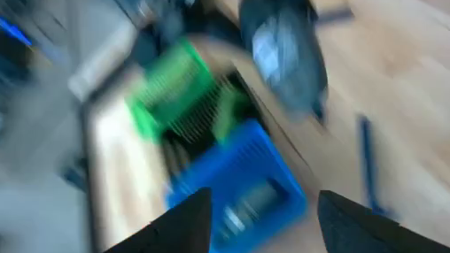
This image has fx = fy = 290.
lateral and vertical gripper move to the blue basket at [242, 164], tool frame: 0.8 cm to the left; 8.7 cm down
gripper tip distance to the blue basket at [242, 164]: 26.1 cm
